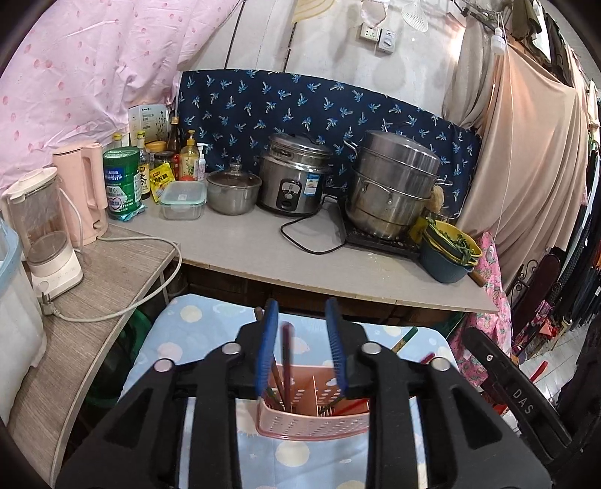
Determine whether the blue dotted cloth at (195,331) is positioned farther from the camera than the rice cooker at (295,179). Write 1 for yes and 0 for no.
0

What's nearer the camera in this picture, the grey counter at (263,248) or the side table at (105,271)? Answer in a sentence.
In the comparison between the grey counter at (263,248) and the side table at (105,271), the closer to the camera is the side table.

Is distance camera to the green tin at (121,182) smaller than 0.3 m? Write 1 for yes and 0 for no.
0

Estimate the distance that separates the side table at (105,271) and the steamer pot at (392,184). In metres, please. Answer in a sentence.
The distance of the side table at (105,271) from the steamer pot at (392,184) is about 0.769 m.

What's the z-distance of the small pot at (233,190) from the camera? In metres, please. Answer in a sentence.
Seen from the camera, the small pot at (233,190) lies at a depth of 0.685 m.

